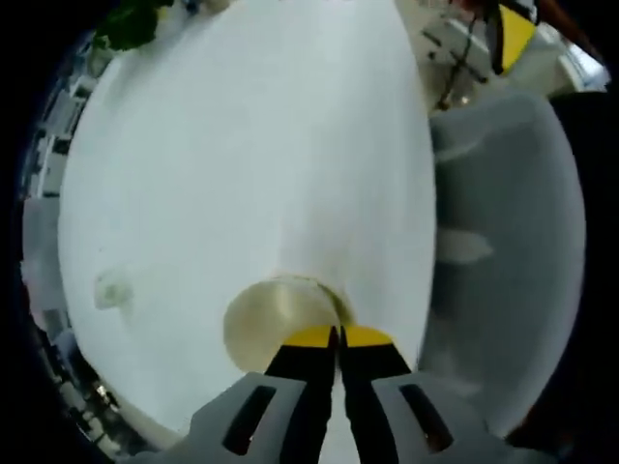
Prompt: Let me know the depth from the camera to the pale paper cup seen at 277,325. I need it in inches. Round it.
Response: roughly 4 in

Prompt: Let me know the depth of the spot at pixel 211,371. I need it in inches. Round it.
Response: roughly 9 in

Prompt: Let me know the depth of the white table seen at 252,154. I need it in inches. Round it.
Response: roughly 8 in

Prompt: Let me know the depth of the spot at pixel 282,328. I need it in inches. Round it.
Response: roughly 4 in

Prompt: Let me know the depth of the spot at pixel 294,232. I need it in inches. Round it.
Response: roughly 8 in

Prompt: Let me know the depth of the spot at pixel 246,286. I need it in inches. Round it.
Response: roughly 8 in

